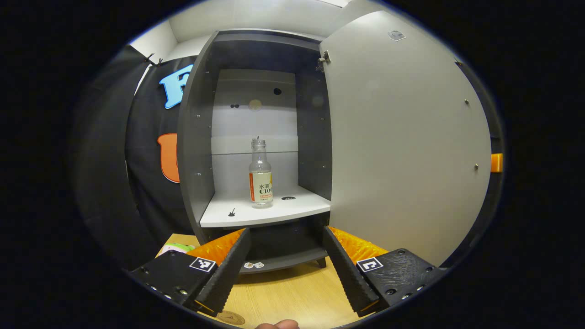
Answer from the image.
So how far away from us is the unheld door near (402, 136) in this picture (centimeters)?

18.8 centimeters.

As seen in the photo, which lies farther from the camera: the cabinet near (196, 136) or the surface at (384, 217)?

The cabinet near (196, 136).

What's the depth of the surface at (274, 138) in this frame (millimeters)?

575 millimeters.

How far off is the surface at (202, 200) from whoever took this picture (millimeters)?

320 millimeters.

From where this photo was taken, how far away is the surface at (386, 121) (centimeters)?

21.3 centimeters.

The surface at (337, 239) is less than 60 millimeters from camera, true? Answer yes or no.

No.

